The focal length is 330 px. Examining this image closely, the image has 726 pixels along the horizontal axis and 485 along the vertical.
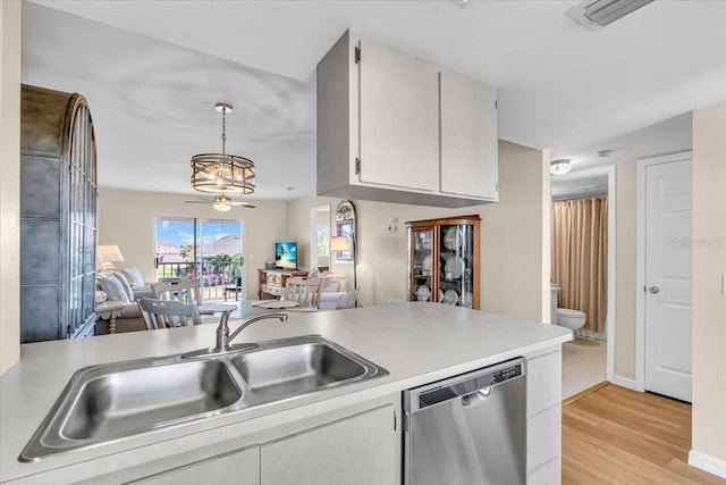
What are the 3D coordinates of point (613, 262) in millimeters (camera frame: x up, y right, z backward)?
(-204, 2504, -3340)

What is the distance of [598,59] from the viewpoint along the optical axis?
1.55 m

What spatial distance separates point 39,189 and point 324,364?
1439 millimetres

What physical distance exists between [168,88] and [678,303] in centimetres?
446

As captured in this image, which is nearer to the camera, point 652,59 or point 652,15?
point 652,15

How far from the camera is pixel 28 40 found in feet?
5.74

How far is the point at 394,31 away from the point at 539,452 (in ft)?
6.29

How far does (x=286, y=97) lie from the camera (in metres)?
2.46

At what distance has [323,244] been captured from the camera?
24.3ft

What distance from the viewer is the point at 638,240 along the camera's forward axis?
3.15 m

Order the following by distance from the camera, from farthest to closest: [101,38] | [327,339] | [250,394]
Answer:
[101,38] > [327,339] > [250,394]

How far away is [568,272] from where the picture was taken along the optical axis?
17.1ft

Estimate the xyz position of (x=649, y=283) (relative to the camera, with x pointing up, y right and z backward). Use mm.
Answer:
(-378, 2654, -3092)

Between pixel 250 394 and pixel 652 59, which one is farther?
pixel 652 59

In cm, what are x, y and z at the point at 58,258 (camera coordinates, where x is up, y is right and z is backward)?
(-7, -133, -146)

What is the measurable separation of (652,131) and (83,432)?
3536 millimetres

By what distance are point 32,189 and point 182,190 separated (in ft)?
18.3

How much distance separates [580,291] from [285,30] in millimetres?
5353

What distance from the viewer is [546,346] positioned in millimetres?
1507

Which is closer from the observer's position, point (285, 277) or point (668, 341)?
point (668, 341)

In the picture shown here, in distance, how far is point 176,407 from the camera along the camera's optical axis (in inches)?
43.1

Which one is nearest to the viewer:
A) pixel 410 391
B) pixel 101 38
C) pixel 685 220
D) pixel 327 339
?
pixel 410 391

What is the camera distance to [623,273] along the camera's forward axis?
10.8 feet
